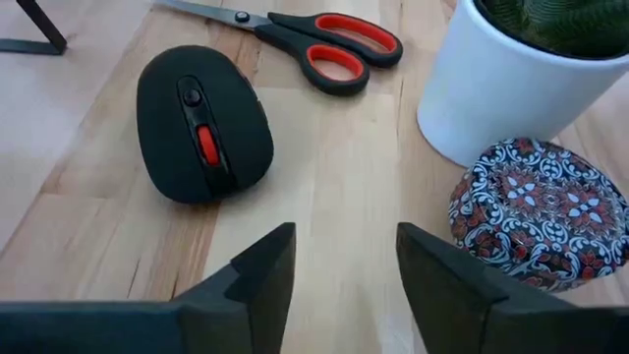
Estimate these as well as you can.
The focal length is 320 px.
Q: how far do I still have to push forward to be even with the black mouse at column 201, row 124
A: 4.9 centimetres forward.
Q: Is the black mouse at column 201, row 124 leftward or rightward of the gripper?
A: Should be left.
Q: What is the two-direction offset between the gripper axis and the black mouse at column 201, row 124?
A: It's 6.3 centimetres left and 3.0 centimetres up.
